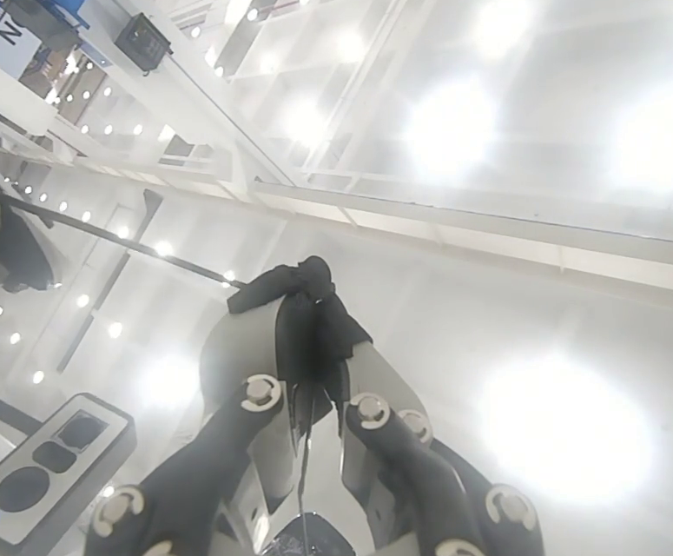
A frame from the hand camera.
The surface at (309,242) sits 4109 mm from the camera.
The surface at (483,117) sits 3373 mm from the camera.
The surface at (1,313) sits 5828 mm from the camera.
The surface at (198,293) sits 4892 mm from the camera.
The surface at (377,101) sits 4072 mm from the camera.
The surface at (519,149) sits 3175 mm from the camera.
